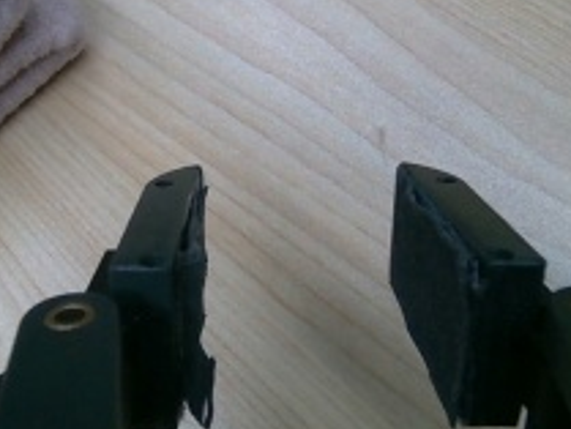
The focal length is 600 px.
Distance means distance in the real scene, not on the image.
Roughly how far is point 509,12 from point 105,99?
0.111 metres

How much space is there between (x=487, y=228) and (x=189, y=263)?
1.54 inches

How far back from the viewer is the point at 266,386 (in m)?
0.137

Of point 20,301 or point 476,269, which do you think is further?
point 20,301

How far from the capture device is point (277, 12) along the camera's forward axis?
0.162 metres

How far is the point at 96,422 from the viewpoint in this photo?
53 millimetres

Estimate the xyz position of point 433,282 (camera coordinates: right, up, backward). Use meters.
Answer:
(0.021, -0.009, -0.085)

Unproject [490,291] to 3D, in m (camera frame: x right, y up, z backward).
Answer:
(0.024, -0.009, -0.072)

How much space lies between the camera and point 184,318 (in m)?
0.076

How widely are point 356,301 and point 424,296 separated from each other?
0.173 ft

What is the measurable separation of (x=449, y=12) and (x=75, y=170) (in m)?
0.108

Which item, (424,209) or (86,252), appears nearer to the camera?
(424,209)

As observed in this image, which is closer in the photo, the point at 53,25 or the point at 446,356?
the point at 446,356

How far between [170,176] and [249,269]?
0.172 ft

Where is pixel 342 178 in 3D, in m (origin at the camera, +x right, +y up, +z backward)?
(0.014, 0.009, -0.149)

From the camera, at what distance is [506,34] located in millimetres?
157

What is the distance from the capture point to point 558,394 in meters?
0.069

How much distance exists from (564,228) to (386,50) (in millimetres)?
62

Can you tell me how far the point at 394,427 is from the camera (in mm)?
134

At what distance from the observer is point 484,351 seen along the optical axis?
75mm

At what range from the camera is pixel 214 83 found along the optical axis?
0.157 m
